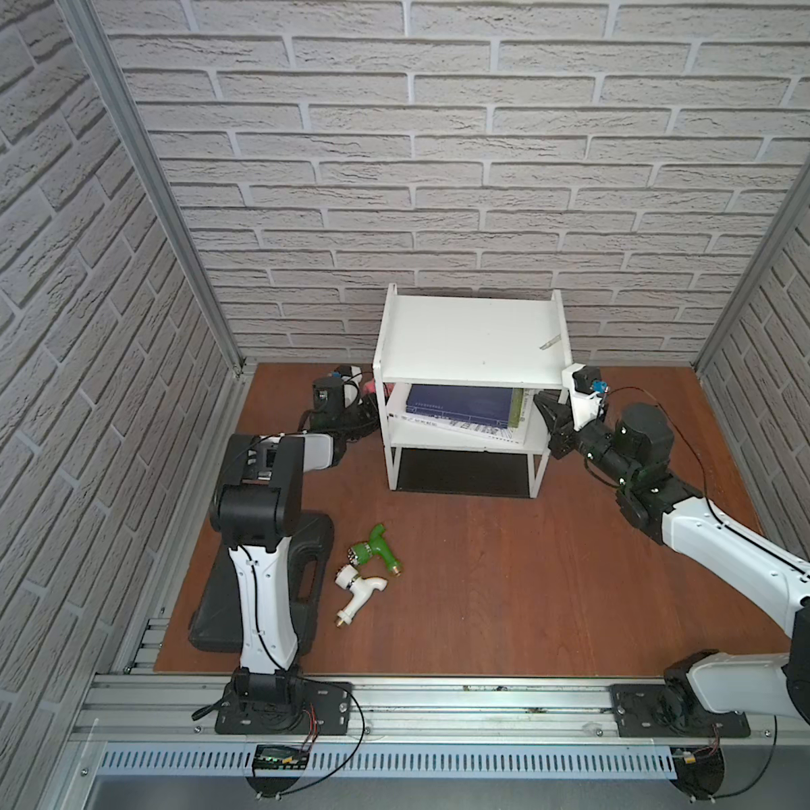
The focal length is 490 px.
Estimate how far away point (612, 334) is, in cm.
120.4
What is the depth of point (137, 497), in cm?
87.7
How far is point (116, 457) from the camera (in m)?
0.816
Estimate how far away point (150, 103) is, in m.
0.812
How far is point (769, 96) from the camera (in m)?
0.804
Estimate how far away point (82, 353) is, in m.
0.730
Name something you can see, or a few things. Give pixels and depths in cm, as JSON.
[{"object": "round black connector puck", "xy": [700, 772], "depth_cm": 71.2}, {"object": "aluminium front rail", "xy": [437, 714], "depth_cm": 76.8}, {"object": "small green circuit board", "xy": [265, 756], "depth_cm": 73.5}, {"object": "white plastic faucet", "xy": [360, 588], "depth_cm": 85.9}, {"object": "green toy drill", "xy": [360, 553], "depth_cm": 88.3}]
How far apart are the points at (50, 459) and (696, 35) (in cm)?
112.5
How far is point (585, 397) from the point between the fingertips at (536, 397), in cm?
13.4
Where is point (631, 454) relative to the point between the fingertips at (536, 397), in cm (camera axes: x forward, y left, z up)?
-16.0, -9.3, -7.9
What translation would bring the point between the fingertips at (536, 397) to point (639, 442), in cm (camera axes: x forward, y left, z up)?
-17.9, -9.6, -6.2
